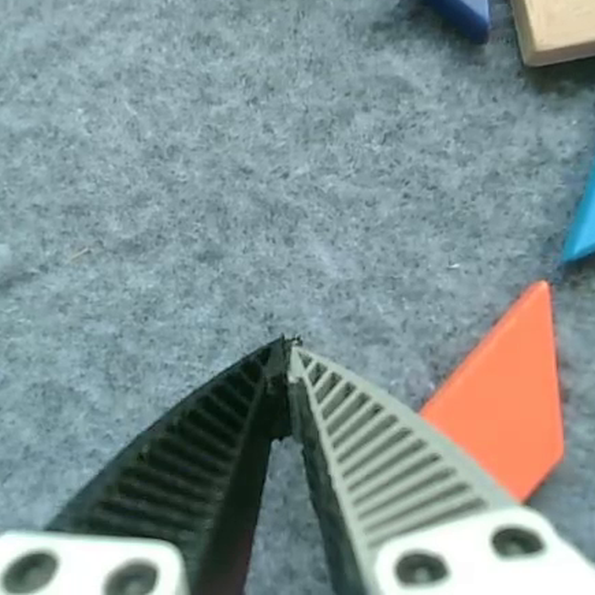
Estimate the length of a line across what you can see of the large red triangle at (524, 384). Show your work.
True size ≈ 2.0 cm
Endpoints: (479, 345), (561, 416)
Size in pixels = √((561 - 479)² + (416 - 345)²) = 108 px
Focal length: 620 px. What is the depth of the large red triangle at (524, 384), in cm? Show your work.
Distance = focal length × true size / size in pixels = 620 × 2.0 / 108 = 11.5 cm
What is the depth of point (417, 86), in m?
0.135
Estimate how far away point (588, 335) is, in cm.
12.9
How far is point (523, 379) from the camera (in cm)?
12.0
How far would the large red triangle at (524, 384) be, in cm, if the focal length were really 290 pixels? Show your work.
Distance = focal length × true size / size in pixels = 290 × 2.0 / 108 = 5.4 cm
